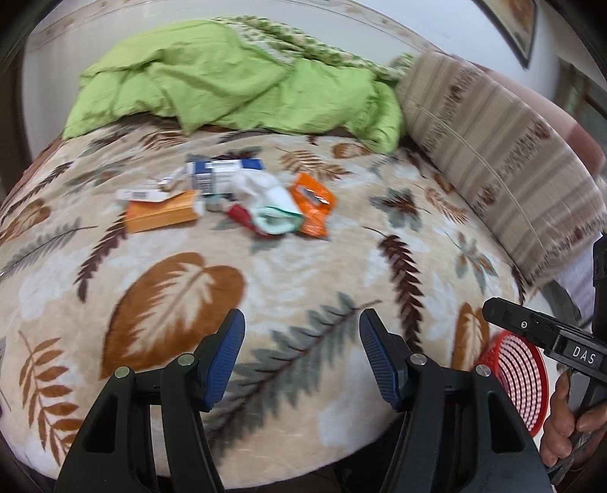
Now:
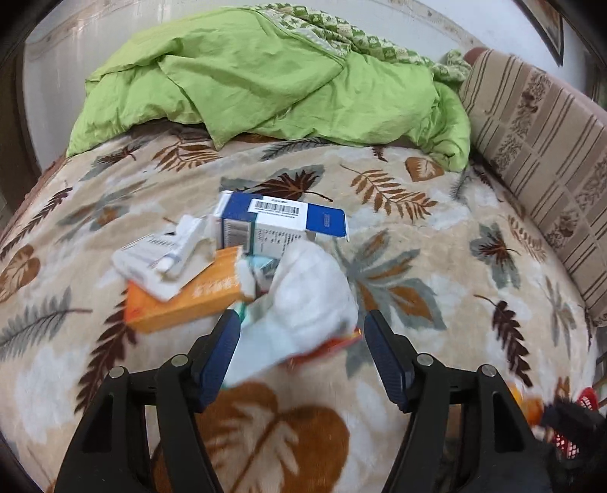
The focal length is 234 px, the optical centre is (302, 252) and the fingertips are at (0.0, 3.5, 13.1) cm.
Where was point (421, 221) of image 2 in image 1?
[329, 182]
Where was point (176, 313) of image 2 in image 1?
[156, 215]
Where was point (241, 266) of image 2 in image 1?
[196, 199]
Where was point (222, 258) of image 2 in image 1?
[187, 193]
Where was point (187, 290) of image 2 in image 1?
[164, 203]
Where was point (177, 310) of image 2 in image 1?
[157, 213]
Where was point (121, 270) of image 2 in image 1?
[125, 198]
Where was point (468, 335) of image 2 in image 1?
[351, 248]
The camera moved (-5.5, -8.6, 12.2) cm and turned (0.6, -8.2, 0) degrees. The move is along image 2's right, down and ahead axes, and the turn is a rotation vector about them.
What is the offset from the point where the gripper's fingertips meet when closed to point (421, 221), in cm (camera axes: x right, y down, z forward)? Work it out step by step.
In image 1: (329, 182)
Lens distortion: too large to triangulate
Depth ≈ 29.7 cm
Right of the camera ≈ 16.7 cm
Down from the camera ≈ -4.5 cm
From the fingertips = (right, down, depth) - fingertips = (16.7, -4.5, 29.7) - (0.0, 3.5, 13.1) = (16.7, -8.0, 16.6) cm
Between the fingers? no
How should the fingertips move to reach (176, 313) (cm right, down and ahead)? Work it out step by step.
In image 1: (156, 215)
Lens distortion: too large to triangulate
Depth ≈ 14.3 cm
Right of the camera ≈ -8.8 cm
Down from the camera ≈ 4.3 cm
From the fingertips = (right, down, depth) - fingertips = (-8.8, 4.3, 14.3) - (0.0, 3.5, 13.1) = (-8.8, 0.8, 1.2) cm
Between the fingers? no
